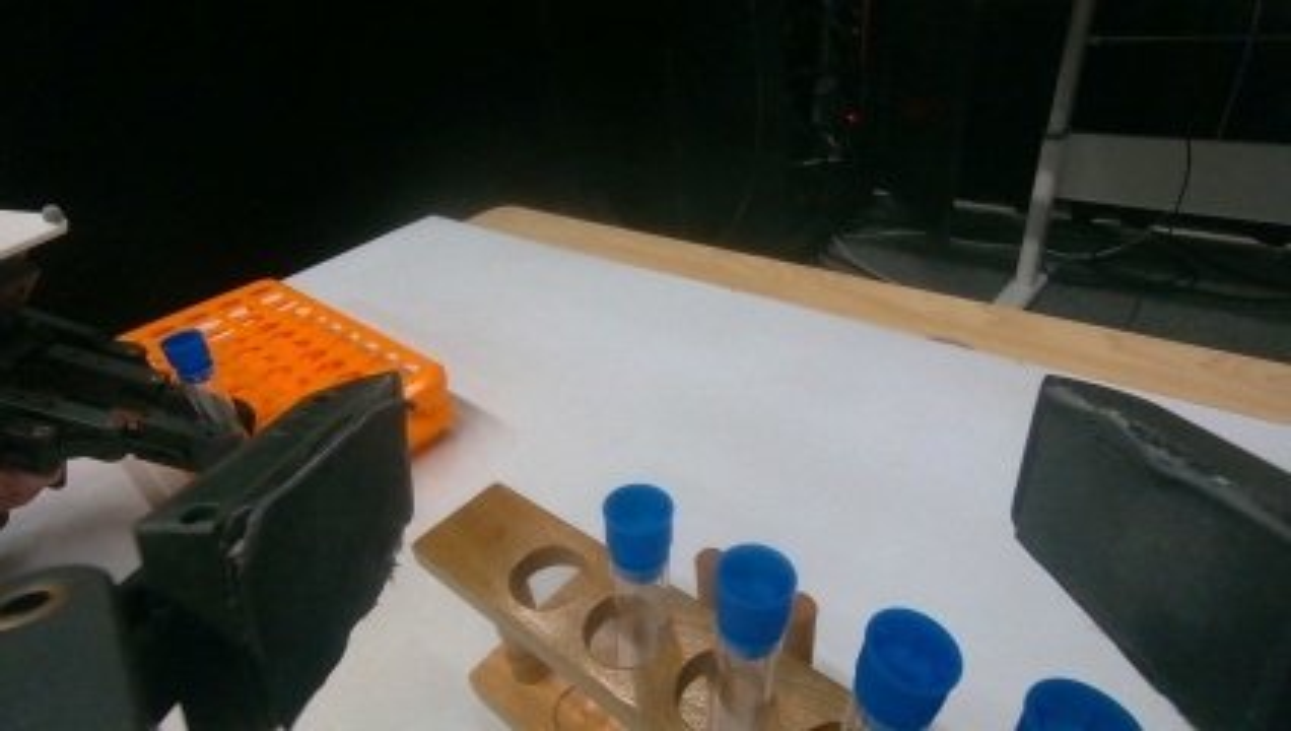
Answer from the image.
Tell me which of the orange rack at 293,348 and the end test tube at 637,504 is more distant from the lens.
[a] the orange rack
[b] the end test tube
[a] the orange rack
